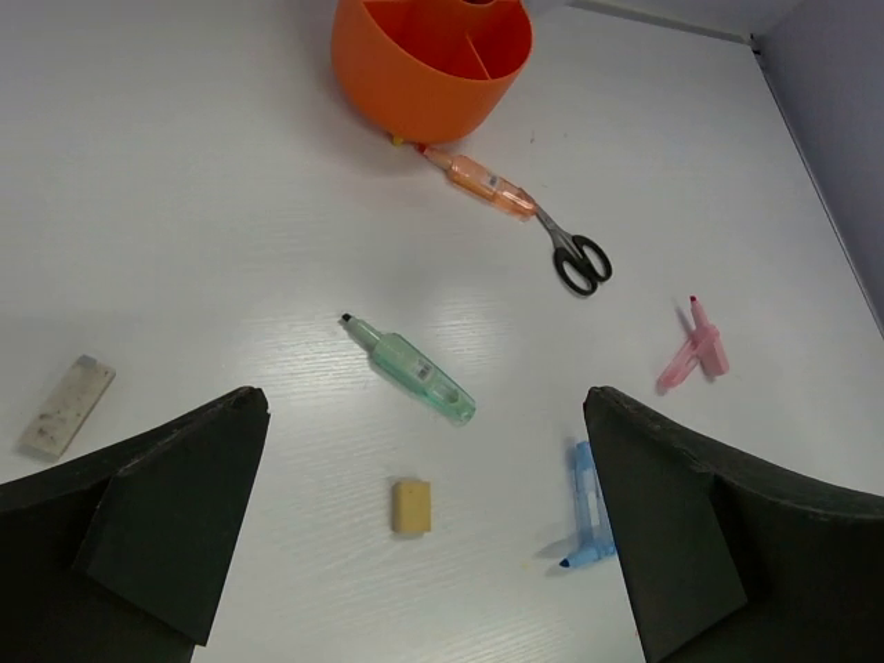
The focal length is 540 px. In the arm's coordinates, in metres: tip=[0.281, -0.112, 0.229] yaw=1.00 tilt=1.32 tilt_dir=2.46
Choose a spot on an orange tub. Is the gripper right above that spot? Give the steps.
Orange tub: pixel (424, 68)
Spot straight below the gripper: (301, 494)
Error right in the picture: about 0.040 m
Error up in the picture: about 0.273 m
Picture right, in the arm's axes = (cos(yaw), sin(yaw)) = (cos(1.00), sin(1.00)) = (0.540, 0.841)
Picture up, in the arm's axes = (-sin(yaw), cos(yaw)) = (-0.841, 0.540)
Move = error right * picture right + error up * picture up = 0.040 * (0.540, 0.841) + 0.273 * (-0.841, 0.540) = (-0.208, 0.181) m
Target = tip + move = (0.281, -0.112) + (-0.208, 0.181) = (0.073, 0.069) m
Distance to move = sqrt((-0.208)^2 + 0.181^2) = 0.276 m
Lined up (within 0.02 m)? 0.276 >= 0.02, so no
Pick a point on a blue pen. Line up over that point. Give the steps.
Blue pen: pixel (594, 539)
Spot straight below the gripper: (301, 494)
Error right in the picture: about 0.219 m
Error up in the picture: about -0.023 m
Picture right, in the arm's axes = (cos(yaw), sin(yaw)) = (cos(1.00), sin(1.00)) = (0.540, 0.841)
Picture up, in the arm's axes = (-sin(yaw), cos(yaw)) = (-0.841, 0.540)
Move = error right * picture right + error up * picture up = 0.219 * (0.540, 0.841) + (-0.023) * (-0.841, 0.540) = (0.138, 0.172) m
Target = tip + move = (0.281, -0.112) + (0.138, 0.172) = (0.419, 0.060) m
Distance to move = sqrt(0.138^2 + 0.172^2) = 0.221 m
Lined up to begin with (within 0.02 m)? 0.221 >= 0.02, so no
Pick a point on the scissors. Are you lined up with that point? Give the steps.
Scissors: pixel (575, 252)
Spot straight below the gripper: (301, 494)
Error right in the picture: about 0.223 m
Error up in the picture: about 0.224 m
Picture right, in the arm's axes = (cos(yaw), sin(yaw)) = (cos(1.00), sin(1.00)) = (0.540, 0.841)
Picture up, in the arm's axes = (-sin(yaw), cos(yaw)) = (-0.841, 0.540)
Move = error right * picture right + error up * picture up = 0.223 * (0.540, 0.841) + 0.224 * (-0.841, 0.540) = (-0.068, 0.309) m
Target = tip + move = (0.281, -0.112) + (-0.068, 0.309) = (0.213, 0.197) m
Distance to move = sqrt((-0.068)^2 + 0.309^2) = 0.316 m
Lined up (within 0.02 m)? 0.316 >= 0.02, so no
